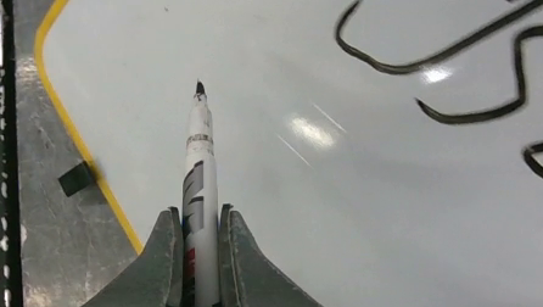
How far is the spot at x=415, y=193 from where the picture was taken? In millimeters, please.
191 mm
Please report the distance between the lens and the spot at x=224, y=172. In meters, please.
0.237 m
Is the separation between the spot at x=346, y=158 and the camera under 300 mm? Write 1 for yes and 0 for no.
1
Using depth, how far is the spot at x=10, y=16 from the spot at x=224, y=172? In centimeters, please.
19.7 cm
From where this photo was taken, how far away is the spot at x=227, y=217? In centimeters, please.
13.2 cm
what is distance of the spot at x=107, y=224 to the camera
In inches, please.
12.3 in
